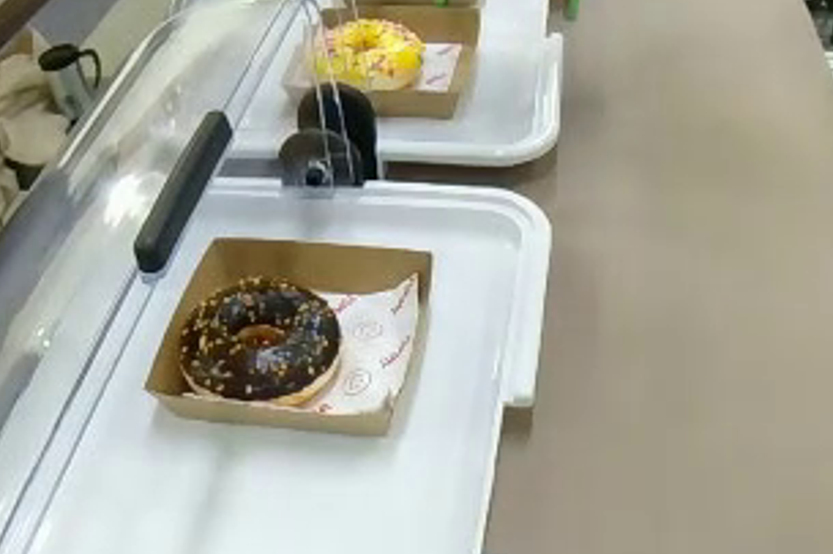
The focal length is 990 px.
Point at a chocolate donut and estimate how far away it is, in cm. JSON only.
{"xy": [260, 339], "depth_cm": 56.1}
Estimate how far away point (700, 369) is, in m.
0.552
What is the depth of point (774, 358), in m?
0.552
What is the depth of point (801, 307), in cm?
57.6
